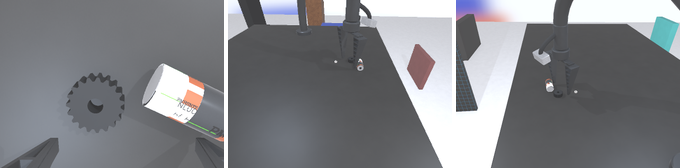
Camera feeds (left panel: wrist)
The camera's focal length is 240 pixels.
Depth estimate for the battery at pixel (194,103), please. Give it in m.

Somewhere near 0.120 m.

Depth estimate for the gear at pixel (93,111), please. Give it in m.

Somewhere near 0.139 m.

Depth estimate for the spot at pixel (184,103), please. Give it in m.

Somewhere near 0.120 m.

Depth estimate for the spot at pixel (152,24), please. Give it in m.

Somewhere near 0.136 m.

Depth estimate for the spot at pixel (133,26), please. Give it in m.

Somewhere near 0.137 m.

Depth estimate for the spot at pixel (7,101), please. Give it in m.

Somewhere near 0.153 m.

